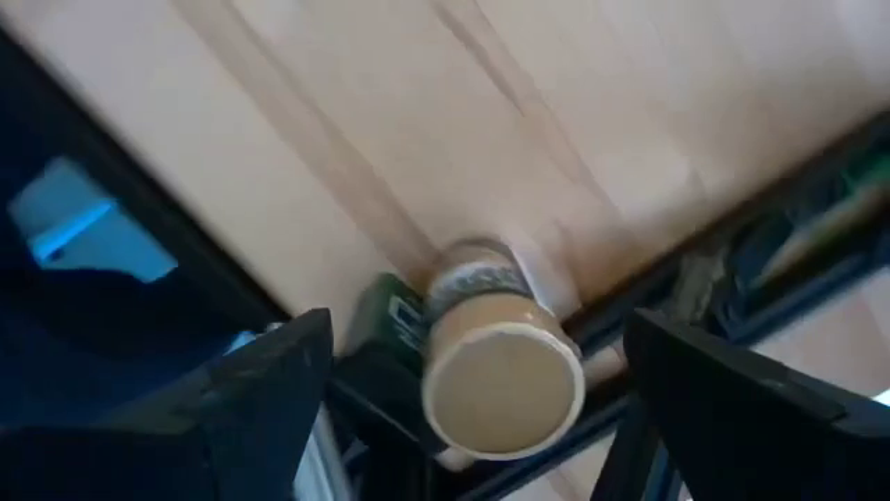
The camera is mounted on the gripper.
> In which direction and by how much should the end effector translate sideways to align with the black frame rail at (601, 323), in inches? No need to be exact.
right 3 in
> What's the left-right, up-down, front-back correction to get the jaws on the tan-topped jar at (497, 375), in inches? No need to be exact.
right 0 in / down 2 in / forward 2 in
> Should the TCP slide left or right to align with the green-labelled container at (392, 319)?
left
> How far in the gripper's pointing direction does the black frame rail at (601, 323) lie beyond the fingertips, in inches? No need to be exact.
5 in
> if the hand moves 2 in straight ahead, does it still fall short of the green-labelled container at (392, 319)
yes
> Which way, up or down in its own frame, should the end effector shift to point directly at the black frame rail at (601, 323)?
down
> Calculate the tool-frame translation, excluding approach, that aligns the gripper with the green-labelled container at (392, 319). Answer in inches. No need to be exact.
left 1 in / down 2 in
